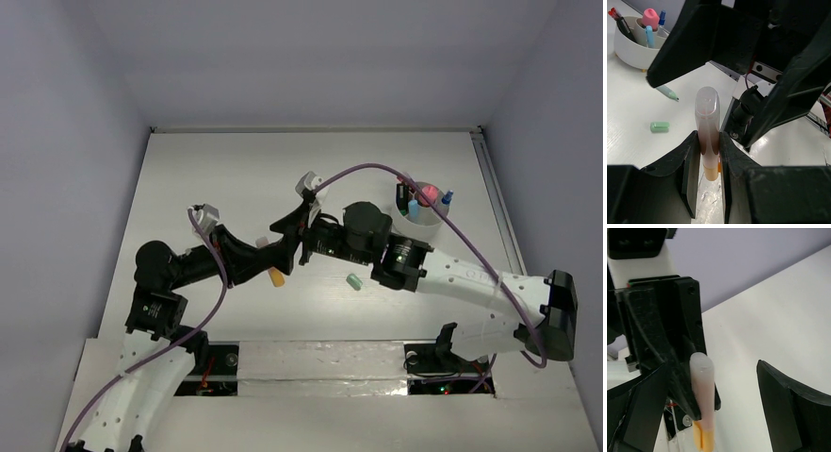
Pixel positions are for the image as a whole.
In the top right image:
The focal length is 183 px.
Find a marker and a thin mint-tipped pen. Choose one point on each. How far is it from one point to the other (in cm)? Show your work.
Marker: pixel (708, 126), depth ≈ 11.3 cm
Thin mint-tipped pen: pixel (668, 92), depth ≈ 55.1 cm
Difference across the image ≈ 15.8 cm
Depth difference = 55.1 - 11.3 = 43.8 cm
Distance = √(difference across the image² + depth difference²) = √(15.8² + 43.8²) = 46.6 cm
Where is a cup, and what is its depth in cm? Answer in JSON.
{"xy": [631, 46], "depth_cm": 48.1}
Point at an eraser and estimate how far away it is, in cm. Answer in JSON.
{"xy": [660, 126], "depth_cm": 45.9}
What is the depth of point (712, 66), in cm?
79.6
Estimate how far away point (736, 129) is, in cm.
61.1
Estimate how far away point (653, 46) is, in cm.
52.1
